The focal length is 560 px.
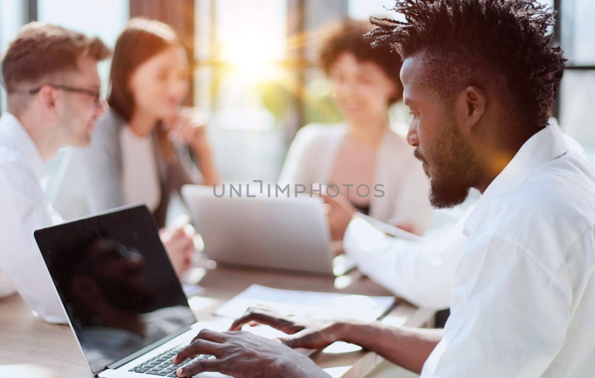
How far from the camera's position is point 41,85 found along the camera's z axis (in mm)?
1571

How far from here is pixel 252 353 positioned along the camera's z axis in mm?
931

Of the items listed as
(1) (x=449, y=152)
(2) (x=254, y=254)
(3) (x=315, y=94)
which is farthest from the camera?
(3) (x=315, y=94)

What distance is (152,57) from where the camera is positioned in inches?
91.9

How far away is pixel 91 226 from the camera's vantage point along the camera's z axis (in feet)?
3.81

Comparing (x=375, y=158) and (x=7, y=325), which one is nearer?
(x=7, y=325)

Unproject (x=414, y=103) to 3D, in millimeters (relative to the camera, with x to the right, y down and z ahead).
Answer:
(207, -150, 997)

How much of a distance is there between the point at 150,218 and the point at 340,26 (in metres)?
1.51

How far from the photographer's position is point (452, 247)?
1.36 meters

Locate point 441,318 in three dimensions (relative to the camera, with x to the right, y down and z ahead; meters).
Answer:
(0.41, 0.37, 1.62)

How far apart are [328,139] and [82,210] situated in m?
1.10

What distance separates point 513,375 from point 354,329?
457 millimetres

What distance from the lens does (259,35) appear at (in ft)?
11.2

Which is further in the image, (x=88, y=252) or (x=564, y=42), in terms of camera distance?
(x=564, y=42)

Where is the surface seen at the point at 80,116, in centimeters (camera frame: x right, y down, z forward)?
(-65, -22, 170)

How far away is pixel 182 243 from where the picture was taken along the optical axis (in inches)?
62.5

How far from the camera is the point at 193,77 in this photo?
3367 mm

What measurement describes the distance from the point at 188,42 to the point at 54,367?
2.55m

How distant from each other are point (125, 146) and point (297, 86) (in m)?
1.30

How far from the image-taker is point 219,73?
135 inches

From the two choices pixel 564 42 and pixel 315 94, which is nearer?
pixel 564 42

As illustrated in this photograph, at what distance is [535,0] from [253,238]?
0.99 metres

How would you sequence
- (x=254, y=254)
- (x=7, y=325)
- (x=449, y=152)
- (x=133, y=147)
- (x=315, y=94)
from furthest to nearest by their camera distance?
(x=315, y=94)
(x=133, y=147)
(x=254, y=254)
(x=7, y=325)
(x=449, y=152)
